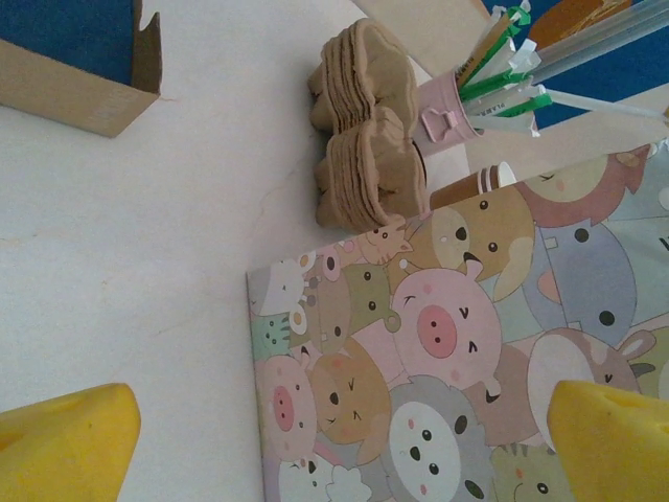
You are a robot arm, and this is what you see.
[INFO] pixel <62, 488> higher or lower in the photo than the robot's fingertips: lower
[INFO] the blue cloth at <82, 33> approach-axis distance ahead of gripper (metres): 0.21
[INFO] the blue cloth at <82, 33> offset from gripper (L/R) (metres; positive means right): -0.16
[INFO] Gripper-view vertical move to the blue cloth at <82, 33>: up
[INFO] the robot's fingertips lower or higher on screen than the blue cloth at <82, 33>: lower
